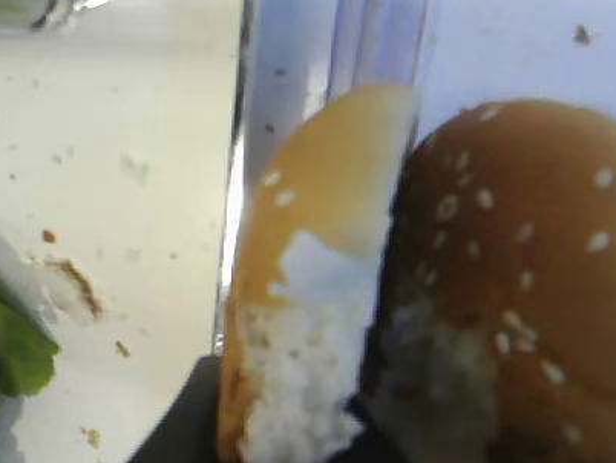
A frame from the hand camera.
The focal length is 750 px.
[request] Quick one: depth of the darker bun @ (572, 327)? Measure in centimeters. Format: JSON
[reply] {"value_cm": 9.4}
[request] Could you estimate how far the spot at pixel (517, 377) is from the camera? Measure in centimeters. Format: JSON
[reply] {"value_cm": 9.7}
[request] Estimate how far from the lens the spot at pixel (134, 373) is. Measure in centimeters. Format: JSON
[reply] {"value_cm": 20.8}
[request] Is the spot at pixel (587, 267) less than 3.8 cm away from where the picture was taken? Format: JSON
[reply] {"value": false}
